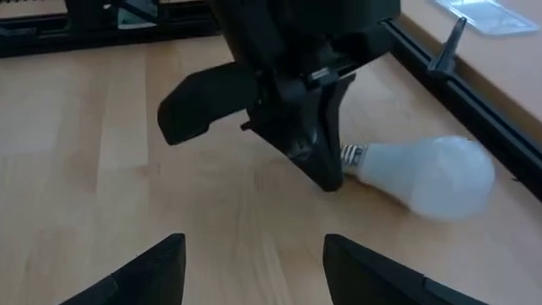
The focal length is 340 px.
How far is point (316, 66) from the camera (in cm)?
21.5
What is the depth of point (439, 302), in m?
0.06
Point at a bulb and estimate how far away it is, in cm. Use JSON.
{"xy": [426, 177], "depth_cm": 22.2}
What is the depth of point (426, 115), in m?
0.33
